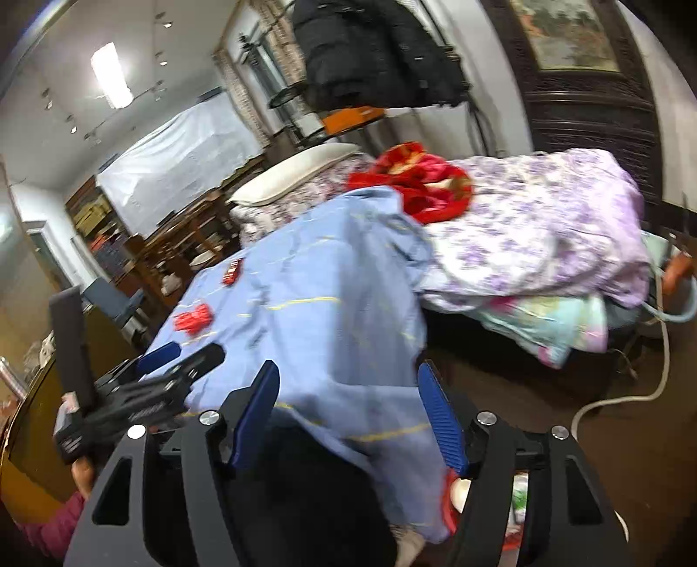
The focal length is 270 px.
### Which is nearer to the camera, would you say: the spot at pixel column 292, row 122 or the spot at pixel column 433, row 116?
The spot at pixel column 433, row 116.

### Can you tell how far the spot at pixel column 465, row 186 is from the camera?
757 millimetres.

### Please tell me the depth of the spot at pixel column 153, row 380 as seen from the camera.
136 millimetres.

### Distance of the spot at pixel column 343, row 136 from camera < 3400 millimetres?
Yes.

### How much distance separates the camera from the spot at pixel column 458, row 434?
71 millimetres.

